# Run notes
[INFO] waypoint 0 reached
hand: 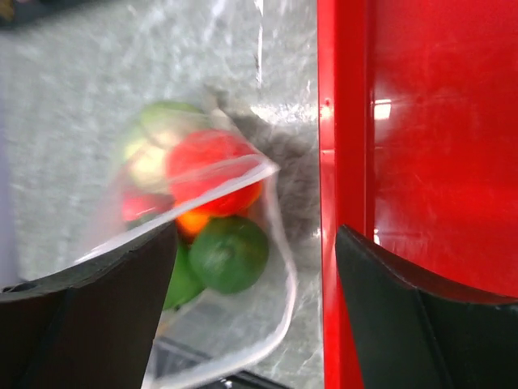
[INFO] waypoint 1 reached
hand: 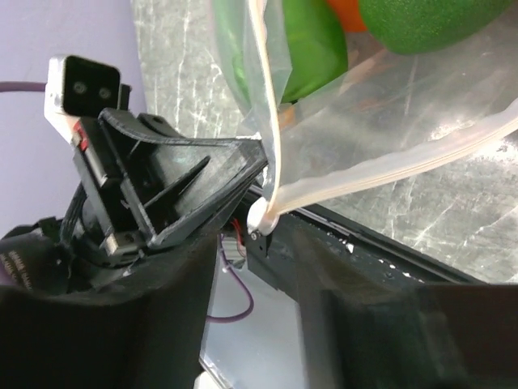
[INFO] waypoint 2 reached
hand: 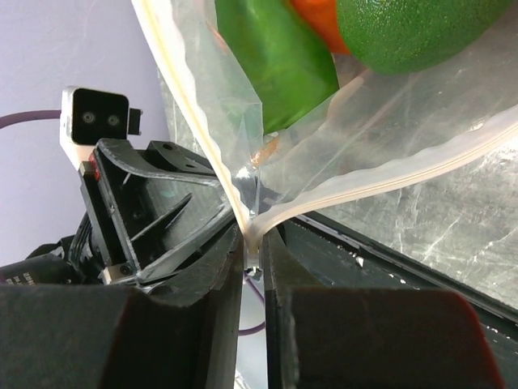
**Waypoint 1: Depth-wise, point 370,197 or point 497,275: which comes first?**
point 497,275

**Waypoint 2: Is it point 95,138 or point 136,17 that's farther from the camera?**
point 136,17

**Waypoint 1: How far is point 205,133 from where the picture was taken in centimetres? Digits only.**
46.7

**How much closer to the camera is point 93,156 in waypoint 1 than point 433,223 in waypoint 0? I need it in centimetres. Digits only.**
7.7

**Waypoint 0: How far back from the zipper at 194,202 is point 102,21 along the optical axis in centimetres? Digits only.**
15.6

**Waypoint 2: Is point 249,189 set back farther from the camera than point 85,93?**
no

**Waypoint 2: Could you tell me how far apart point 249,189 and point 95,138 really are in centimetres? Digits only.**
15.0

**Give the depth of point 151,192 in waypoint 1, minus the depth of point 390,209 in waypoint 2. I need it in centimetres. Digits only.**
-6.8

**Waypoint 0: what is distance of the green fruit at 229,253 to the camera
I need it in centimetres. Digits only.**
25.0

